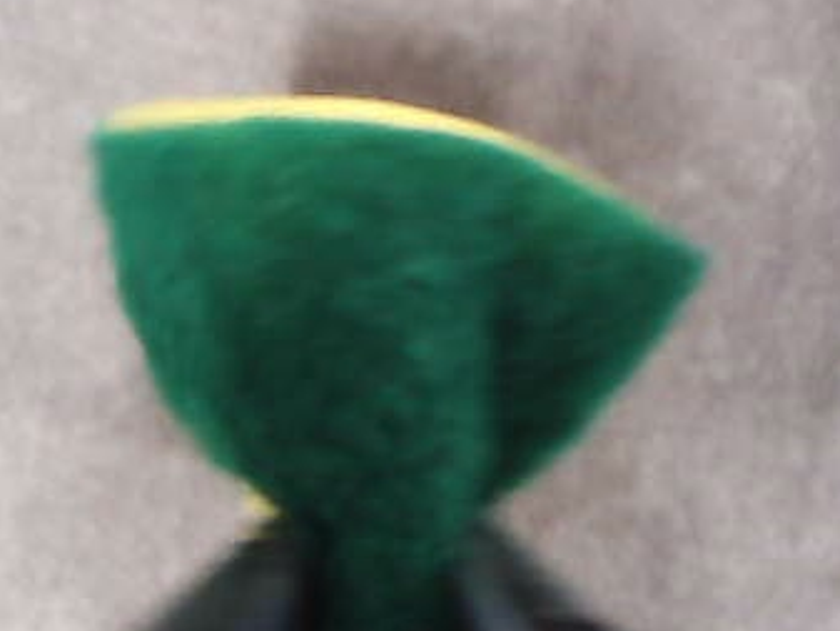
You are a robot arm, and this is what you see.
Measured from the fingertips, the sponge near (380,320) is 3.0 cm away.
